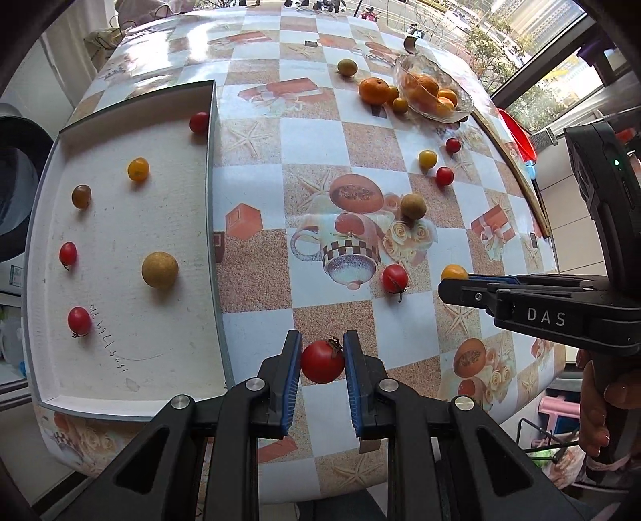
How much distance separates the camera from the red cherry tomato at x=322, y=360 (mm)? 113
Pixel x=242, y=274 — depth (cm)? 18
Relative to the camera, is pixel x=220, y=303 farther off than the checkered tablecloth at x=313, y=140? No.
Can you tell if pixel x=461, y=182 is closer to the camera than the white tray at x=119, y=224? No.
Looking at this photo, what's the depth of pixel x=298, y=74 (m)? 0.24
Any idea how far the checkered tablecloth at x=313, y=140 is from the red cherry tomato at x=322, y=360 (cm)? 20
